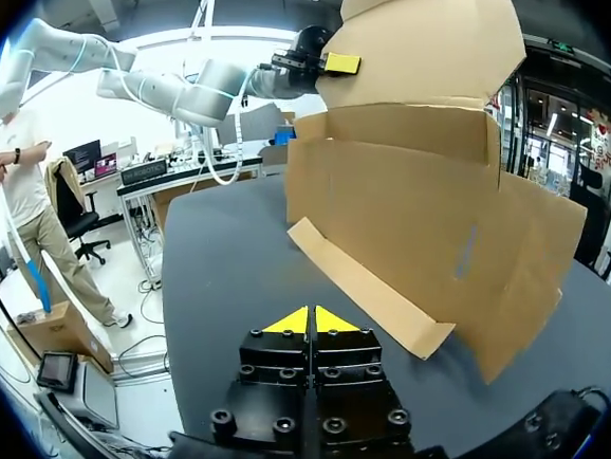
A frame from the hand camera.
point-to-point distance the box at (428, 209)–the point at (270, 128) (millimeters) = 3175
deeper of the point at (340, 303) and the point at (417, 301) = point at (340, 303)
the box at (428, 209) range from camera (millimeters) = 160
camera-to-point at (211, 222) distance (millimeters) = 416
